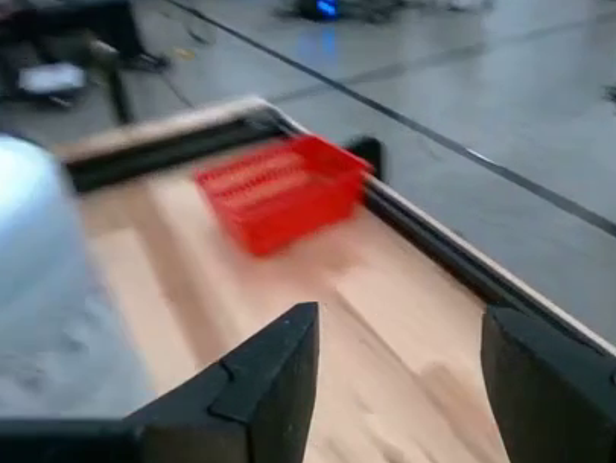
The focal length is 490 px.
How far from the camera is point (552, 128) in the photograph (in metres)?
2.628

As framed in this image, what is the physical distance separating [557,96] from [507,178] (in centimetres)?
115.1

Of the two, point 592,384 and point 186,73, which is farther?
point 186,73

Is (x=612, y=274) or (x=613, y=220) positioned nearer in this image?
(x=612, y=274)

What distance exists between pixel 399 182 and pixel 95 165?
178.7 centimetres

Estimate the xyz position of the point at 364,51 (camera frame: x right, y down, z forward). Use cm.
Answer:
(46.9, -148.3, 403.7)

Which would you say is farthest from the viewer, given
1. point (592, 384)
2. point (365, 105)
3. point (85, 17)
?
point (365, 105)

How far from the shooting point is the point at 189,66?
4.046 meters

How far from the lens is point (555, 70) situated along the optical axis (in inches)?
131.45

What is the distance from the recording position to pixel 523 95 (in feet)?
9.979

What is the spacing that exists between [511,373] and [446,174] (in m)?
2.343

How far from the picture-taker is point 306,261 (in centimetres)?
47.4

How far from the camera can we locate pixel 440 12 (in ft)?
15.726

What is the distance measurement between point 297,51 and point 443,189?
2.448 m

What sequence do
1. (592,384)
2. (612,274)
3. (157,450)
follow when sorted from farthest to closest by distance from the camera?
1. (612,274)
2. (592,384)
3. (157,450)

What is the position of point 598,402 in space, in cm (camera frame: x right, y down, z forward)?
(3.7, 2.2, 6.0)

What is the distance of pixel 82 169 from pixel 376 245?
395 mm

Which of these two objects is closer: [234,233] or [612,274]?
[234,233]

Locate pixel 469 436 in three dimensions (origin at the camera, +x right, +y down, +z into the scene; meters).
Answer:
(0.105, 0.133, 0.309)

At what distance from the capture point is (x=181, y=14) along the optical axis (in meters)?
5.240

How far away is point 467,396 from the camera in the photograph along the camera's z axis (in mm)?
333

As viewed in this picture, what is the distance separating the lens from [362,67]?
3684 millimetres

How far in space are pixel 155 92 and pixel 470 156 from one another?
2266mm
